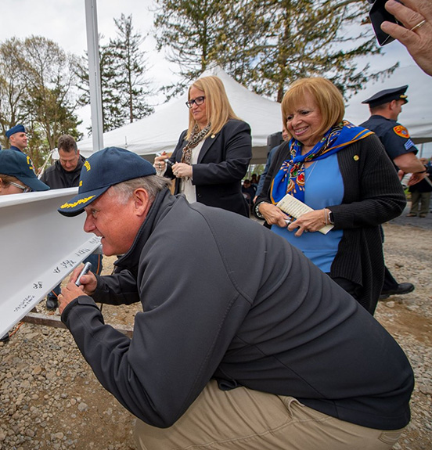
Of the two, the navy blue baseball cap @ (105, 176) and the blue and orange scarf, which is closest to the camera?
The navy blue baseball cap
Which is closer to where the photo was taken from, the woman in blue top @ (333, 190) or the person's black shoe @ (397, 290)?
The woman in blue top
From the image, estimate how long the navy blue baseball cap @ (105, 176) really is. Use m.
Around 0.32m
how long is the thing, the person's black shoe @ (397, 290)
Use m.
Around 0.28m
